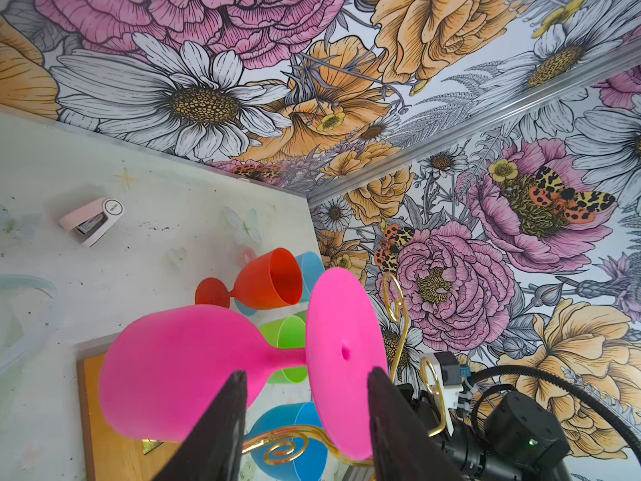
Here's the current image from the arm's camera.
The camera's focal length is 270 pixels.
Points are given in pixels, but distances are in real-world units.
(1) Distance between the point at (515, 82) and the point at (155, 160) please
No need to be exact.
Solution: 0.79 m.
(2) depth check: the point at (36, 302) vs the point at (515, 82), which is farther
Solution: The point at (515, 82).
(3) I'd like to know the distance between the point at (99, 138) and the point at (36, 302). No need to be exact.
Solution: 0.23 m.
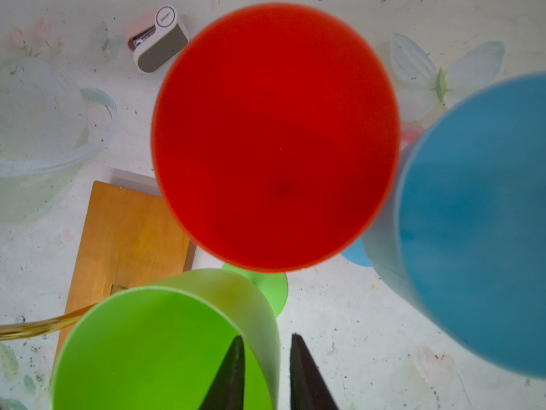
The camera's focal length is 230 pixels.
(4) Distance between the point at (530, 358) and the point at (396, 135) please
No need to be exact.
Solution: 0.07 m.
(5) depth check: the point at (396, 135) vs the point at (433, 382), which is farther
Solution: The point at (433, 382).
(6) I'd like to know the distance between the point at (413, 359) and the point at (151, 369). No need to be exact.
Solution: 0.23 m.
